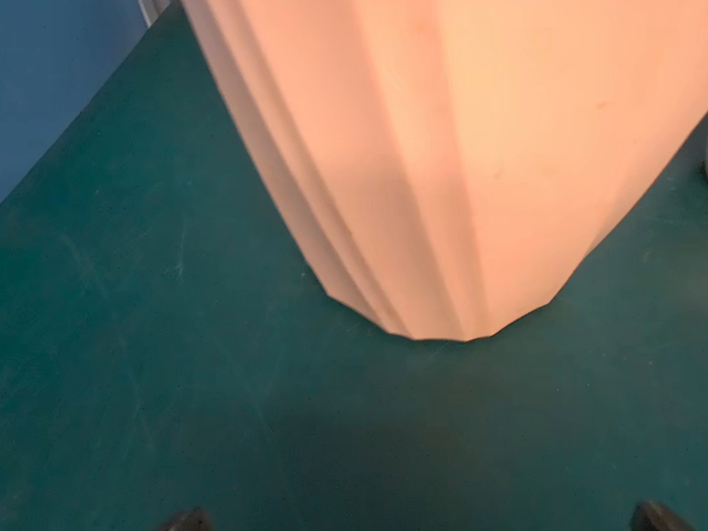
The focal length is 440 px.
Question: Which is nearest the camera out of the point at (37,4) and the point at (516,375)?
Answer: The point at (516,375).

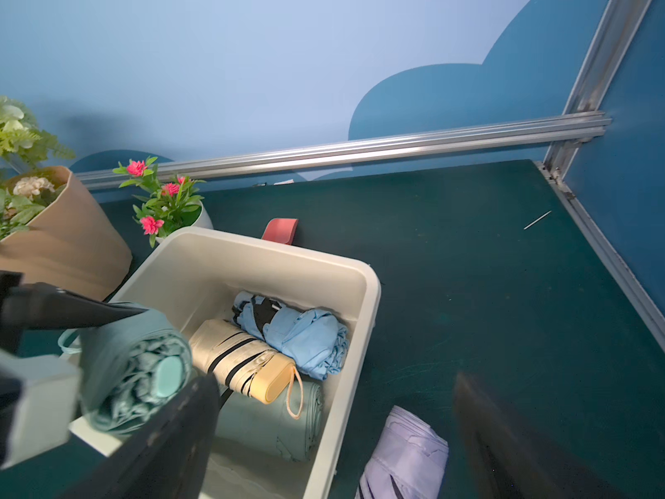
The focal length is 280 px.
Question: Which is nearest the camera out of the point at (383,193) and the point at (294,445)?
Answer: The point at (294,445).

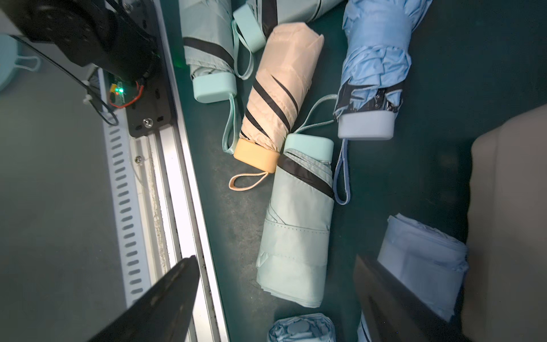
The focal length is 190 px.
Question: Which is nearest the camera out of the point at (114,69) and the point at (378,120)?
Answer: The point at (378,120).

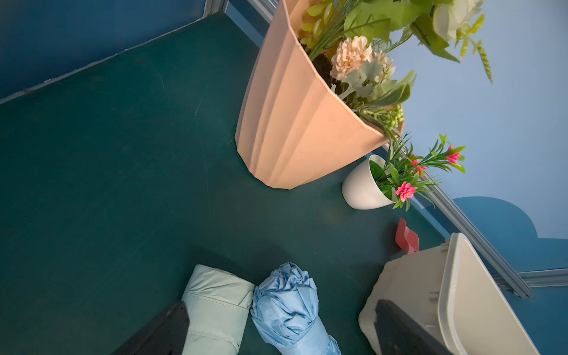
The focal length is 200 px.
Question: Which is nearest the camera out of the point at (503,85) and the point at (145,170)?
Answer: The point at (145,170).

